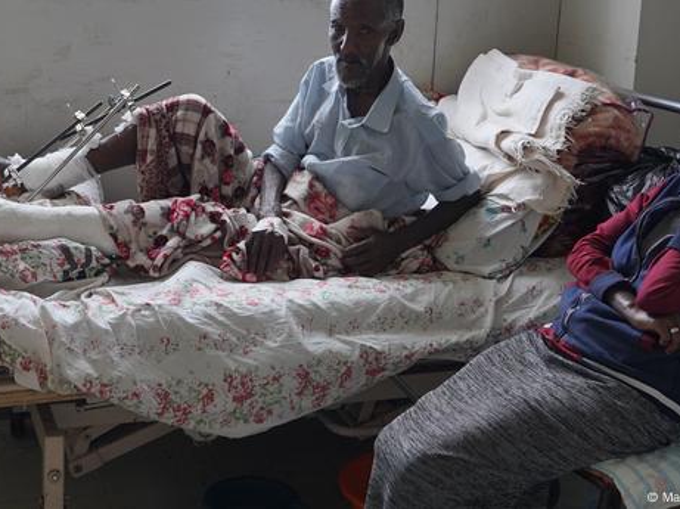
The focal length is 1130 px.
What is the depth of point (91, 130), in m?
2.697
